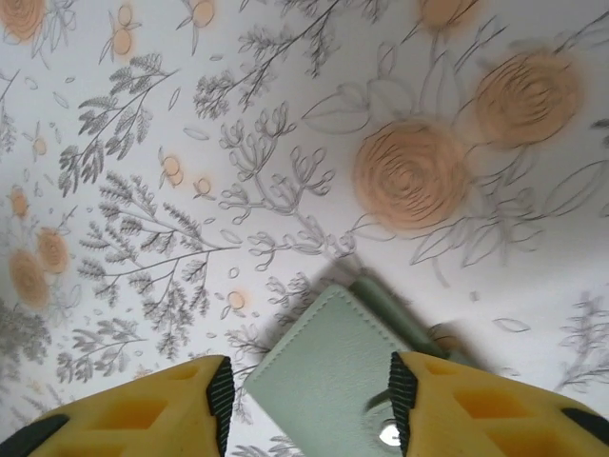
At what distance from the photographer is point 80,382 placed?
252 mm

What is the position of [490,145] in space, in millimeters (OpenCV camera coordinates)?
(57, -26, 115)

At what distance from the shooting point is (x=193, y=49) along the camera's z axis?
0.153 m

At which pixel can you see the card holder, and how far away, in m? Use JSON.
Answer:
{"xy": [328, 376], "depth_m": 0.145}

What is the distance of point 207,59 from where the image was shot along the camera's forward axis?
0.151m

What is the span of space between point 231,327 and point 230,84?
0.110 m

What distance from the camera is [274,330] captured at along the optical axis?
0.170 meters

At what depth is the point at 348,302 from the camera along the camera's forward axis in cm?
13.6

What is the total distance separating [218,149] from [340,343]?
9.4cm

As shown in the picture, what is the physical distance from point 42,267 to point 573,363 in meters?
0.286

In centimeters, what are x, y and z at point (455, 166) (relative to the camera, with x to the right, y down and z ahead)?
(4.8, -2.0, 12.1)

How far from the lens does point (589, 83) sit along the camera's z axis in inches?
4.00

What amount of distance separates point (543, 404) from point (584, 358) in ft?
0.243

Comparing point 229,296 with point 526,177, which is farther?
point 229,296

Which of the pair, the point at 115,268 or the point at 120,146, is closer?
the point at 120,146

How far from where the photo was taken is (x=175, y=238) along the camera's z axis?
0.182 meters

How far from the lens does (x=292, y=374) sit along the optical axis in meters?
0.155

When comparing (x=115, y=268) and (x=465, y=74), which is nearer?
(x=465, y=74)
